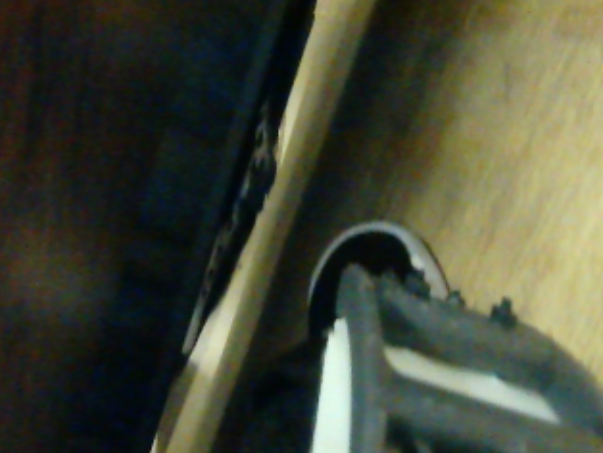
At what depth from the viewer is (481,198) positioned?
146mm

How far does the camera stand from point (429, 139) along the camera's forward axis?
186mm

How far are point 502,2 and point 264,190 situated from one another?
0.870 ft

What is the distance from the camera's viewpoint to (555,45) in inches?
5.32

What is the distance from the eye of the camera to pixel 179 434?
0.439 m

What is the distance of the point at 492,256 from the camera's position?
5.34 inches

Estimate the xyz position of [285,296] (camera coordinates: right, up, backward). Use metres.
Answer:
(-0.010, -0.039, -0.302)

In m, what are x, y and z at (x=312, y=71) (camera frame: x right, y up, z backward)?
(0.006, 0.111, -0.388)

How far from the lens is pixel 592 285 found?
10.5 cm

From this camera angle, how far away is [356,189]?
238mm

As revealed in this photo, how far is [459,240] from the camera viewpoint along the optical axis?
151 millimetres

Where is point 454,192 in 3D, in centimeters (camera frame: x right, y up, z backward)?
(4.5, 0.9, -16.1)

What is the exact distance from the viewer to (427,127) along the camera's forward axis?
0.625 ft

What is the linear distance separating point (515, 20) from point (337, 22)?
0.749 feet
